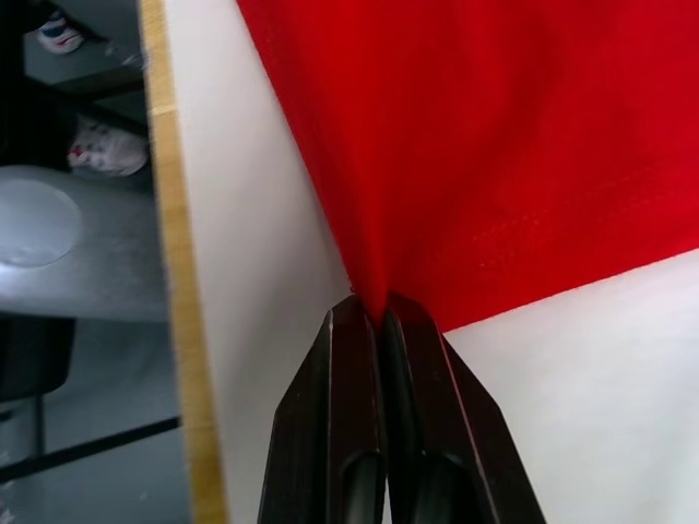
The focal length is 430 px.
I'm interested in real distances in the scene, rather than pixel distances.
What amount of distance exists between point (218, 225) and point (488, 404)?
0.079m

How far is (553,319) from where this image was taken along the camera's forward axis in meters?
0.097

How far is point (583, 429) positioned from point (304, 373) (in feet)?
0.215

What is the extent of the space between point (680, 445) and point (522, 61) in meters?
0.094

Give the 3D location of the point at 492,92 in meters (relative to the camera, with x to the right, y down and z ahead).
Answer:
(0.035, -0.040, 0.103)

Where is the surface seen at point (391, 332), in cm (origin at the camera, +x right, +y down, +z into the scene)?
(0.7, 1.3, 7.4)

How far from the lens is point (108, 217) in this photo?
0.904 ft

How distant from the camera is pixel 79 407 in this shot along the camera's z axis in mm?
792

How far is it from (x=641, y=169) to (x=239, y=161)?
99 mm

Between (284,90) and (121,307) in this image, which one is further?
(121,307)

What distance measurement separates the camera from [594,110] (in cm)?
10.3

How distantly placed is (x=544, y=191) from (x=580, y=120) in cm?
2.1

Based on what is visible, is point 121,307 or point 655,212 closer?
point 655,212

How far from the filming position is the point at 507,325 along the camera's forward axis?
0.318 feet

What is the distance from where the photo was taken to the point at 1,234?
227 mm

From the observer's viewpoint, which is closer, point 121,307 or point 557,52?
point 557,52

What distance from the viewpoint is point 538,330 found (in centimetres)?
9.7

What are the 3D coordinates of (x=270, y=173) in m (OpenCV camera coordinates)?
(-0.021, -0.022, 0.111)

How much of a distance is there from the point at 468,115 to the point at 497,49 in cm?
2.0

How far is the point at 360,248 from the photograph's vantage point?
3.89 inches

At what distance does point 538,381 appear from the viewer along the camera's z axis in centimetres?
9.5
